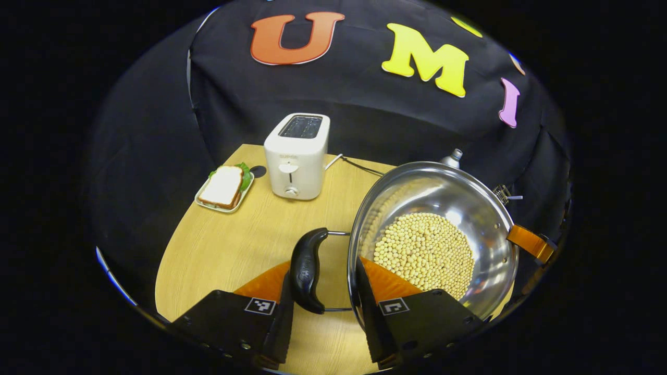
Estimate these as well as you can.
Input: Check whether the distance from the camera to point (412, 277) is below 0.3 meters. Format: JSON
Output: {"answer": true}
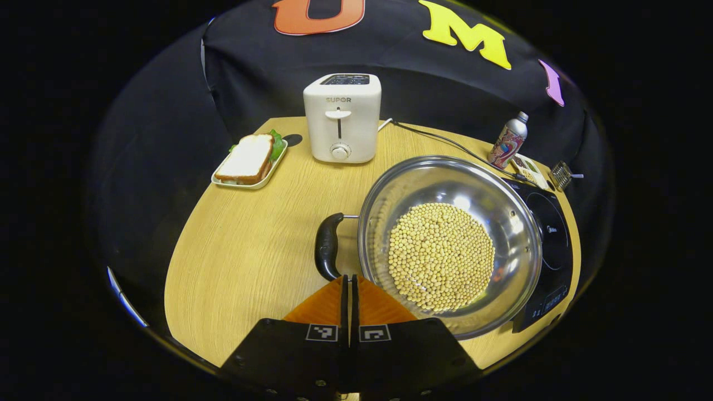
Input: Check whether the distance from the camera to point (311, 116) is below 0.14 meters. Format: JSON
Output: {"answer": false}
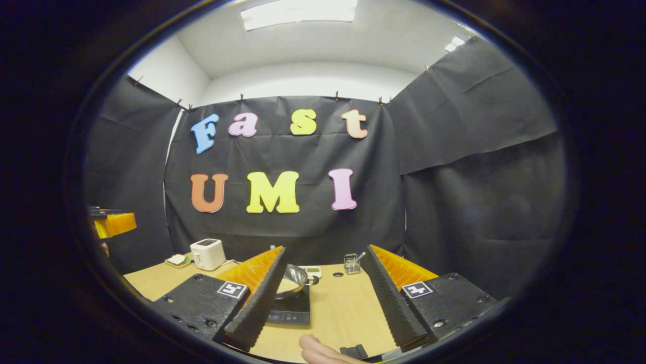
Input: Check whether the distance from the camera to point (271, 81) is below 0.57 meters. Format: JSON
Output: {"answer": false}
